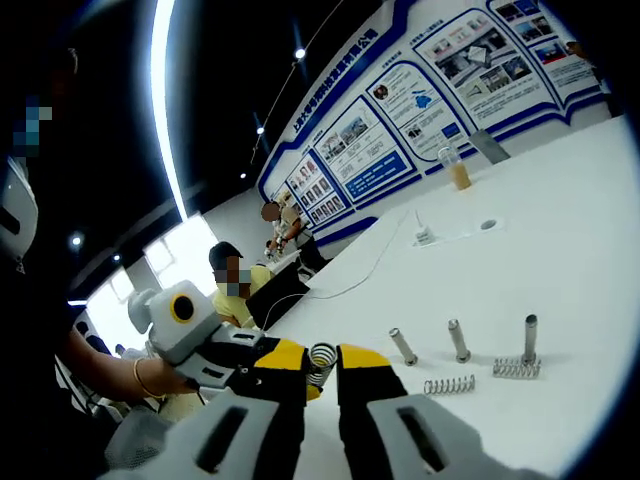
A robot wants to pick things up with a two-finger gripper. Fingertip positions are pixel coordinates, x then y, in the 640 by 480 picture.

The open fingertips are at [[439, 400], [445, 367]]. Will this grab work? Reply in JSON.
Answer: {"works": false, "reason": "blocked"}

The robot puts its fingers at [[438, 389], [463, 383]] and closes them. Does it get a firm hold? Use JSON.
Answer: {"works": false, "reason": "slips"}

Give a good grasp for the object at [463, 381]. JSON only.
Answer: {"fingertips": [[417, 390], [485, 374]]}

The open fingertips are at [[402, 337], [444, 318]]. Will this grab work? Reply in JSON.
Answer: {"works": false, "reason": "slips"}

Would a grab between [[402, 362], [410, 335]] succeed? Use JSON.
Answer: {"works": true}

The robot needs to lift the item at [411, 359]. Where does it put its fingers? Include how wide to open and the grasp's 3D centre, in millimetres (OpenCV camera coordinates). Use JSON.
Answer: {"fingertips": [[385, 351], [424, 344]], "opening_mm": 51, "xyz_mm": [93, 116, 210]}

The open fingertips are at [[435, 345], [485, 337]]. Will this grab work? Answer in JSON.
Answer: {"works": true}

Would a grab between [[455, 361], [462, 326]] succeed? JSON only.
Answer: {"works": true}

